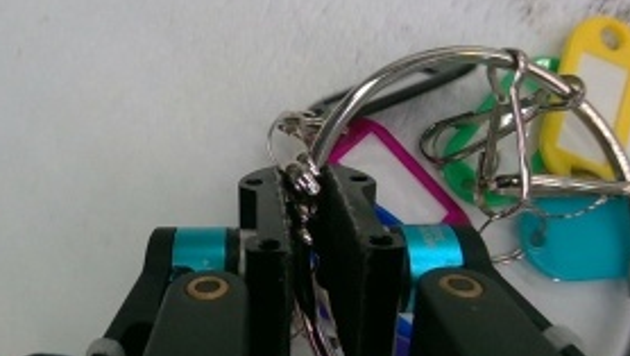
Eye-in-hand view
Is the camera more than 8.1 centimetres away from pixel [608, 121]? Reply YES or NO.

YES

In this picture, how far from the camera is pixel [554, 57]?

14.5 centimetres

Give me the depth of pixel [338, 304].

9.2 centimetres

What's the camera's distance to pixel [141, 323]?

7.0 centimetres

